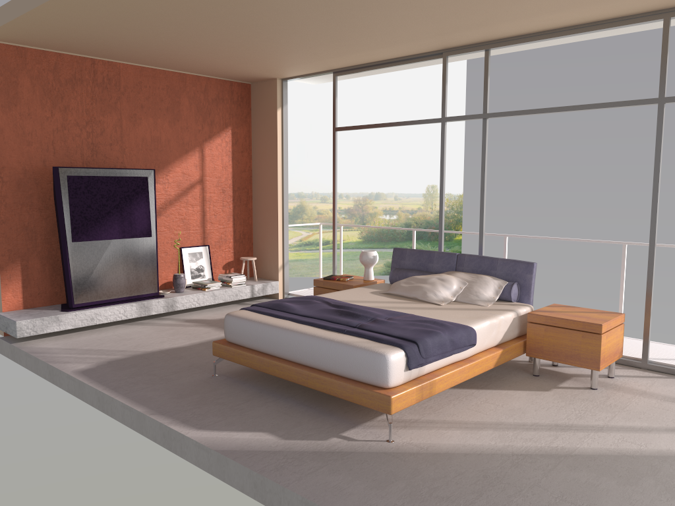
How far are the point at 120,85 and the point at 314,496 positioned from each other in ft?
19.1

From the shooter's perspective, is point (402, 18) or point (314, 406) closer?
point (314, 406)

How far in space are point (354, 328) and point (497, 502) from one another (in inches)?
66.4

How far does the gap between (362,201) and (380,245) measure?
2.12 meters

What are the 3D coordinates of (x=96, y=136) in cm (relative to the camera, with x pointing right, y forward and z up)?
(-288, 699, 140)

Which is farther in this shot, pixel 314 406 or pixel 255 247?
pixel 255 247

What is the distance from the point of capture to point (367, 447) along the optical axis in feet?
12.2

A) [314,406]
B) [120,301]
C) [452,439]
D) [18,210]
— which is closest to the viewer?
[452,439]

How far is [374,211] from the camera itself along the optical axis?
25.8 metres

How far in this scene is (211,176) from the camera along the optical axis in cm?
823

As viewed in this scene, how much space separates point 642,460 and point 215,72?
663 cm

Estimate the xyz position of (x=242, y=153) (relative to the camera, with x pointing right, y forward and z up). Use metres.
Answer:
(-1.39, 8.59, 1.47)

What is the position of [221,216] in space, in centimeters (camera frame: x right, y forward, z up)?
(-167, 840, 53)

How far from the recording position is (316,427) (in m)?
4.03

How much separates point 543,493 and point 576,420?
3.84ft

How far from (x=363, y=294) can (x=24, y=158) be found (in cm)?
402

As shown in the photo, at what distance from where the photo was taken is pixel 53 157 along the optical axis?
6.65 meters

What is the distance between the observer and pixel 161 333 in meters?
6.56

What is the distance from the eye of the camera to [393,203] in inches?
1019

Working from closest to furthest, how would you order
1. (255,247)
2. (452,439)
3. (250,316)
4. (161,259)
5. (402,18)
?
1. (452,439)
2. (250,316)
3. (402,18)
4. (161,259)
5. (255,247)

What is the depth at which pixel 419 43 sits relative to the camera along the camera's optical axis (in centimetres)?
618

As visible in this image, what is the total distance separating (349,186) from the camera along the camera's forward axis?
2553 cm

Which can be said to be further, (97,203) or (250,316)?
(97,203)
